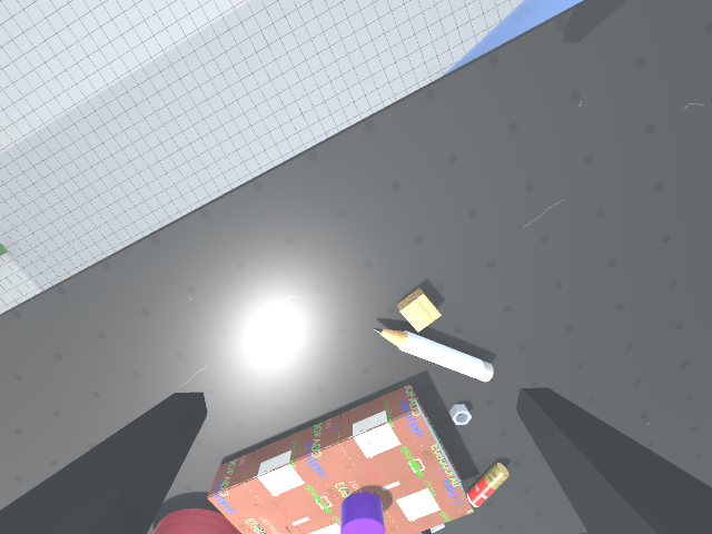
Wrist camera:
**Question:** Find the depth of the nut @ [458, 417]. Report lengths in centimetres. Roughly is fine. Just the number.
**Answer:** 28

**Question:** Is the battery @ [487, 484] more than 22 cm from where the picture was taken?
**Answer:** Yes.

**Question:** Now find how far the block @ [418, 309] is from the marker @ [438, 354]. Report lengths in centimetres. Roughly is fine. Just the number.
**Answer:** 4

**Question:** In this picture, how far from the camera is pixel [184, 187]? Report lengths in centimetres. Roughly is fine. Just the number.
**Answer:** 101

